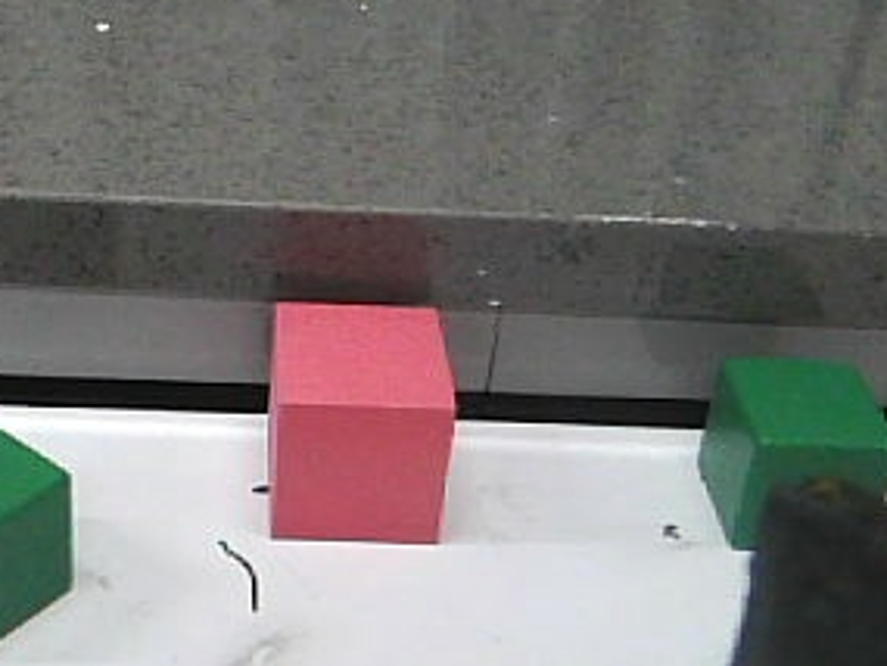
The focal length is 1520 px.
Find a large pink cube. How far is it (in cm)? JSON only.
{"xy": [362, 384], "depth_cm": 51.2}
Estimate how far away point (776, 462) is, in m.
0.52
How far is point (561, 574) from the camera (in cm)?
52.4
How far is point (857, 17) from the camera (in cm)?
72.0
